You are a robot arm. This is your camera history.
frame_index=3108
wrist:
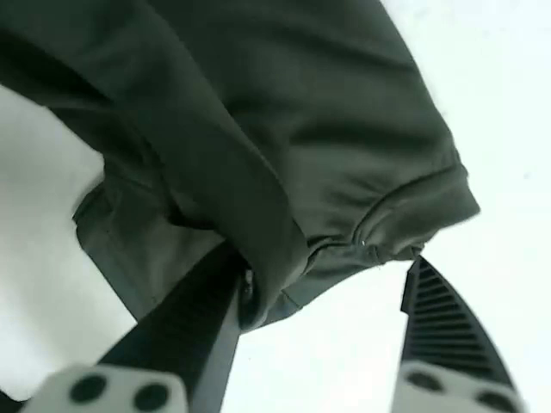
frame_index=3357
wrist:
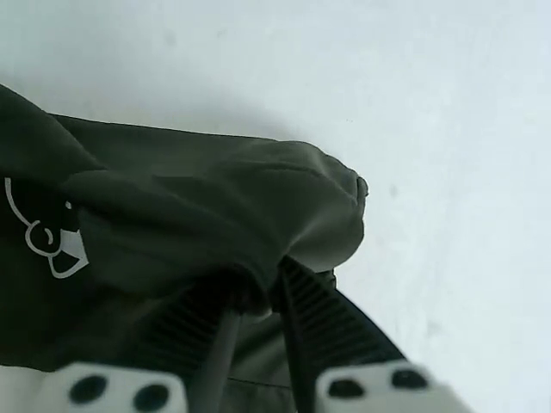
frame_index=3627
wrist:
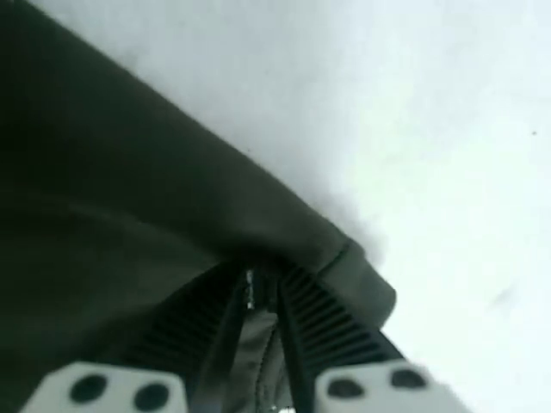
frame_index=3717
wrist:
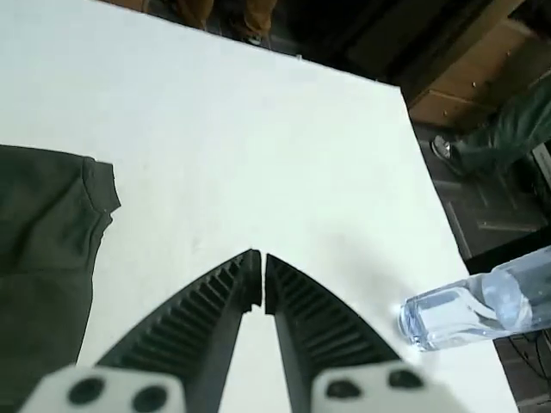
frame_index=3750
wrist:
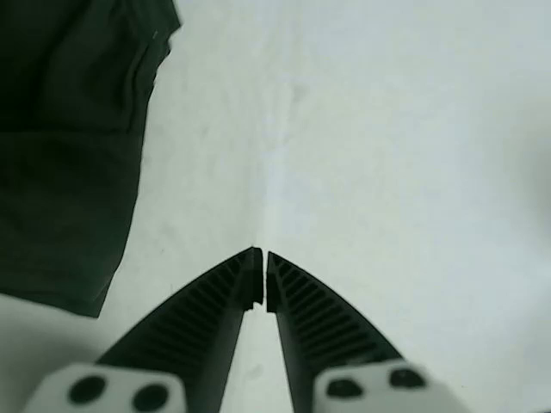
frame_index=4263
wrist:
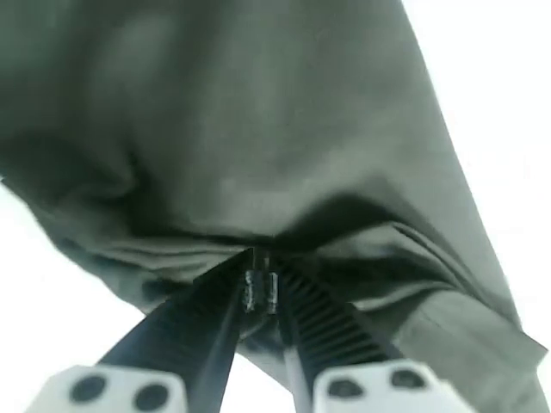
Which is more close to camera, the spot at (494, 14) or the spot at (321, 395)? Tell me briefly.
Going with the spot at (321, 395).
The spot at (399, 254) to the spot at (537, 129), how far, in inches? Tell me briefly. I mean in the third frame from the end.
58.8 inches or so.
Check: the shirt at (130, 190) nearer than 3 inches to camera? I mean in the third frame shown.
No.
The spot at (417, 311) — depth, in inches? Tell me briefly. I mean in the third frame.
5.7 inches.
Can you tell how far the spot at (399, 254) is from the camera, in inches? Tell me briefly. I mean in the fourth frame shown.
Its depth is about 18.6 inches.
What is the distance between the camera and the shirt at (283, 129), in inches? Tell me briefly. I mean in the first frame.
Maybe 7.4 inches.
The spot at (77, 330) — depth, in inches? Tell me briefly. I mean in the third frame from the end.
Estimated at 11.7 inches.
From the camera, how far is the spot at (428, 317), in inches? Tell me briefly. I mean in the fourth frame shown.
Estimated at 16.1 inches.
